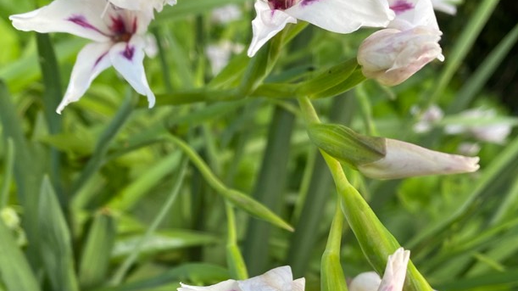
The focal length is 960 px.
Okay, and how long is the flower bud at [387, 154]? Approx. 4.1 cm.
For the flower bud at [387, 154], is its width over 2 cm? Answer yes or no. No.
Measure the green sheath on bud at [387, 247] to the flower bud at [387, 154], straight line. Approx. 2.2 cm.
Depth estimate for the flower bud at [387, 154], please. Approx. 22.8 cm.
